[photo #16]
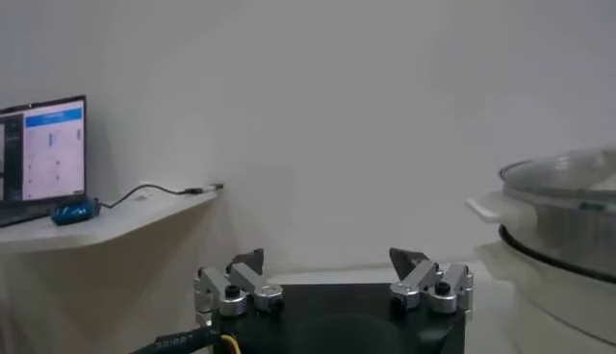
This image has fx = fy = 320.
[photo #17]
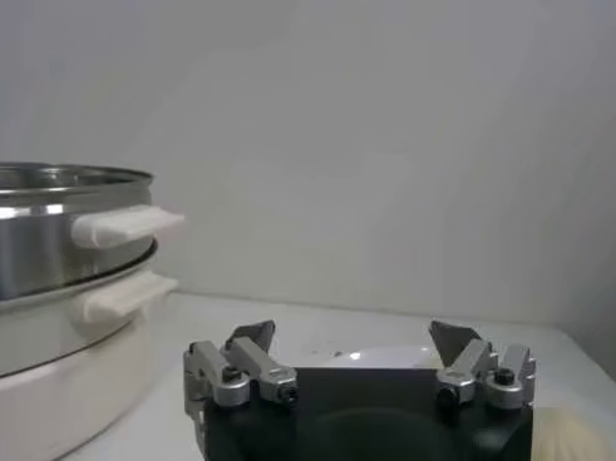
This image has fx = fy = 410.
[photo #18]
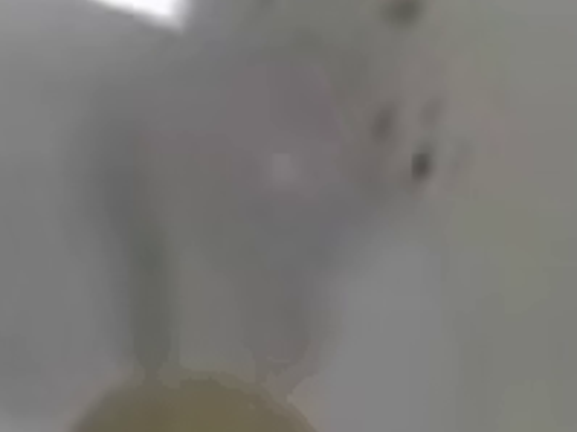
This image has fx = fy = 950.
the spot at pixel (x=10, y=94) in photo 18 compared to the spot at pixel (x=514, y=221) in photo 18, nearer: The spot at pixel (x=10, y=94) in photo 18
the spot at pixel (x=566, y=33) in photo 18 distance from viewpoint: 36.8 centimetres
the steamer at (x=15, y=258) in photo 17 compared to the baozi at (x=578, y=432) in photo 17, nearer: The steamer
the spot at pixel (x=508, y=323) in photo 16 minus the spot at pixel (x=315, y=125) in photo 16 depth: -23.5 centimetres
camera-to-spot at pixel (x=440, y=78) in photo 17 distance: 57.7 centimetres
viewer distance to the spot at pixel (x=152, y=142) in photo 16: 74.1 centimetres
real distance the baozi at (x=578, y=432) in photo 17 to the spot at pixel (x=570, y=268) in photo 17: 31.2 centimetres
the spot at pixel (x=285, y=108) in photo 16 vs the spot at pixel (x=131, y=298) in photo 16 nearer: The spot at pixel (x=285, y=108) in photo 16
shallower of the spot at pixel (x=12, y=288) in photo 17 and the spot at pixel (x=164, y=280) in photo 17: The spot at pixel (x=12, y=288) in photo 17
